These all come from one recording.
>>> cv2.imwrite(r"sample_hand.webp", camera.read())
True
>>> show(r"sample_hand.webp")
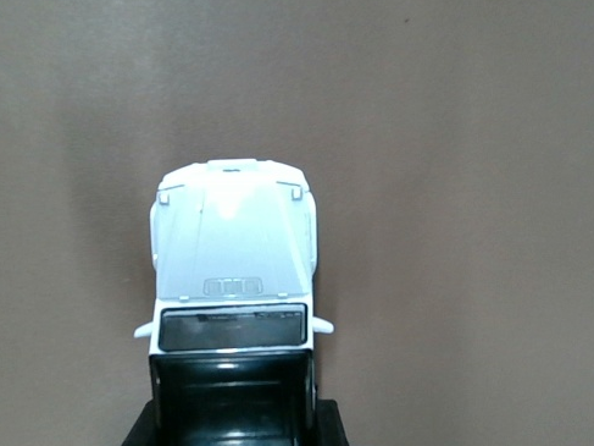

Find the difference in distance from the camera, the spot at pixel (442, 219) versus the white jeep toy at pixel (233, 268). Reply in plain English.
Around 5 centimeters, I think.
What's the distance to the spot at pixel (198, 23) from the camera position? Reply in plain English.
Depth: 17 centimeters.
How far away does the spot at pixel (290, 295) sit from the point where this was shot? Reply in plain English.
About 13 centimeters.
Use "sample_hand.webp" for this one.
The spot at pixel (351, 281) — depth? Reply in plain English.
That's 18 centimeters.
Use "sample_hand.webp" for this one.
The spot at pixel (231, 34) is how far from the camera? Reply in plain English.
Roughly 17 centimeters from the viewpoint.
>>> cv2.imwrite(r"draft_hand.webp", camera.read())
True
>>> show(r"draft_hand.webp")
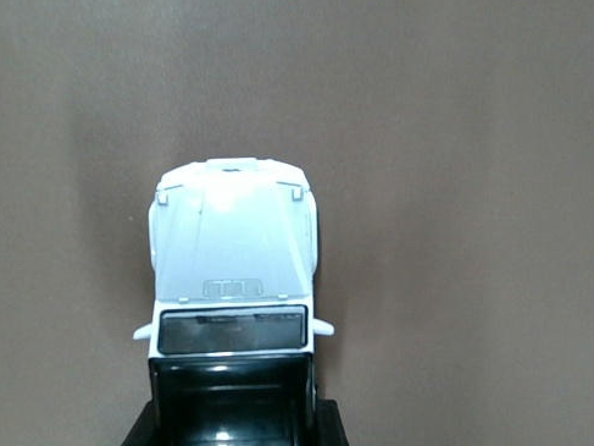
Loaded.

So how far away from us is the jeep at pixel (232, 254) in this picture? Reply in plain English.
13 centimeters.
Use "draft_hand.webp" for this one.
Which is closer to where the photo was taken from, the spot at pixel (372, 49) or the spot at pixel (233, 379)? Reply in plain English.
That would be the spot at pixel (233, 379).
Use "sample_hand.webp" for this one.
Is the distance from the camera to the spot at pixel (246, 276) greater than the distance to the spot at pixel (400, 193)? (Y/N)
N
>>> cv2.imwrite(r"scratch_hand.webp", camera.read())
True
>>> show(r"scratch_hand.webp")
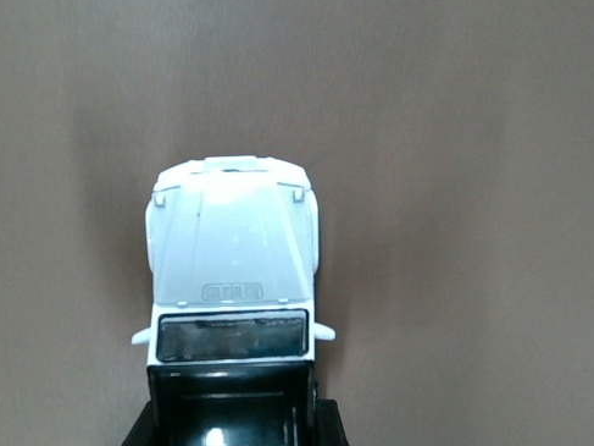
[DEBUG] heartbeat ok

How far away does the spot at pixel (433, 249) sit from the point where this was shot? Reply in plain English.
Approximately 17 centimeters.
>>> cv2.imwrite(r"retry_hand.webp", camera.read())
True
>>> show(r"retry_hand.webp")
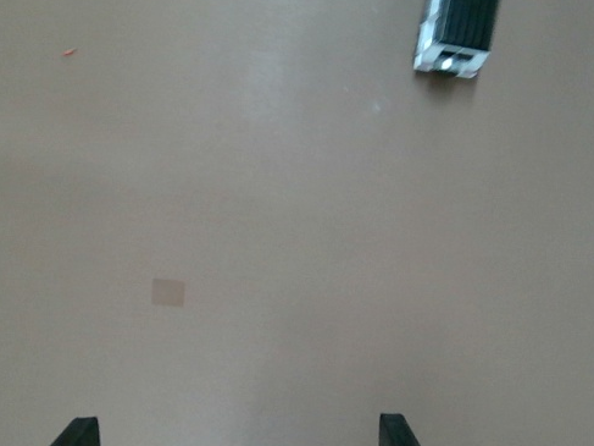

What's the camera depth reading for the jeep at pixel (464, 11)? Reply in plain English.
It's about 38 centimeters away.
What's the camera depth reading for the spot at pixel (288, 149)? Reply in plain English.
It's roughly 41 centimeters from the lens.
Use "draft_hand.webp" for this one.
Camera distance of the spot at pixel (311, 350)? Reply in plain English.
I'd say 13 centimeters.
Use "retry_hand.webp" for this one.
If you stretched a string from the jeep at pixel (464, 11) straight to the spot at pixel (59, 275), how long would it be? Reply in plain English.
Roughly 40 centimeters.
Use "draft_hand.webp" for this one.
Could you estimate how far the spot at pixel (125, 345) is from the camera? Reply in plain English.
Roughly 16 centimeters.
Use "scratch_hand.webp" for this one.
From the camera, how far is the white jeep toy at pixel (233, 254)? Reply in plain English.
I'd say 13 centimeters.
